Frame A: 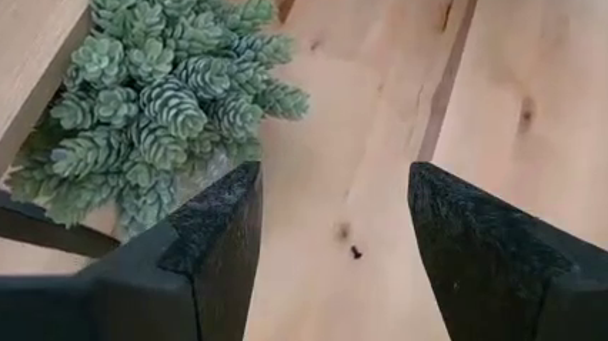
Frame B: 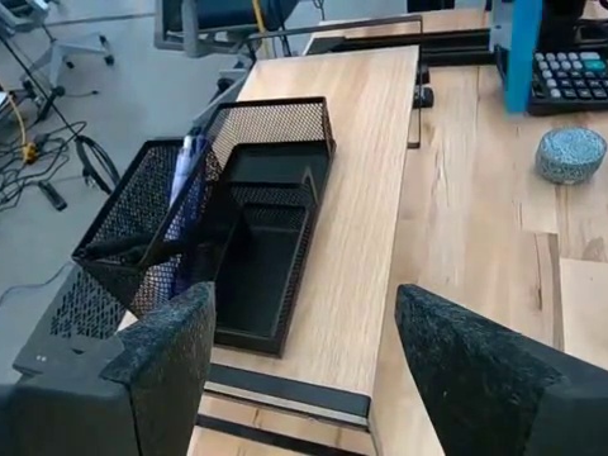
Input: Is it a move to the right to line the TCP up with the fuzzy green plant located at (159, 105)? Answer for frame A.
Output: No.
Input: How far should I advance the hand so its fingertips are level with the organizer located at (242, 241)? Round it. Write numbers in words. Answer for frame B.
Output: Twenty centimetres.
